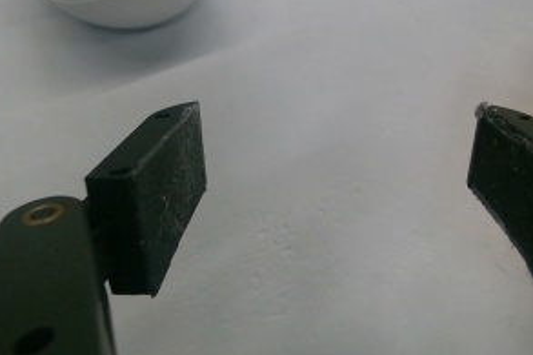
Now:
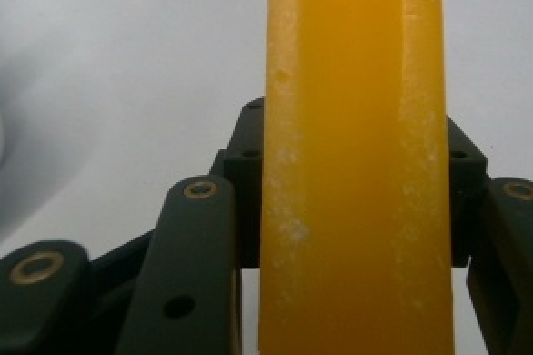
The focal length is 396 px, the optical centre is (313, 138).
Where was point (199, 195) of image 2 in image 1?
on the gripper
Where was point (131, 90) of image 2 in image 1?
[298, 2]
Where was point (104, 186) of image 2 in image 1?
[257, 57]
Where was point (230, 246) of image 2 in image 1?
on the gripper
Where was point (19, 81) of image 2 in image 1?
out of view
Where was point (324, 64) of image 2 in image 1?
out of view
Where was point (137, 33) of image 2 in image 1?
out of view
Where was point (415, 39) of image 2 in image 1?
out of view
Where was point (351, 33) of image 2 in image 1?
out of view
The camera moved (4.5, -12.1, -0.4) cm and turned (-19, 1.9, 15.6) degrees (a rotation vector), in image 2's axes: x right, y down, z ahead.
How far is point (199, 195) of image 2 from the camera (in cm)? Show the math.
In image 1: it moves with the camera, so can't triangulate
Estimated depth ≈ 7.7 cm
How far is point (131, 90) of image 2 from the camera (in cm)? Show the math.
In image 1: (298, 2)
Lens distortion: small
Corrected for the turn = (298, 2) rotated by (19, -1.9, -15.6) degrees = (217, -156)
Disparity in y = -156 - 90 = -246 px
Pixels from centre = -156 - 138 = -294 px
Depth = (focal length · move down - pixels from centre · move ahead) / disparity = (396 · (-12.1) - (-294) · (-0.4)) / (-246) = (-4791.6 - 117.6) / (-246) = -4909.2 / (-246) = 20.0 cm
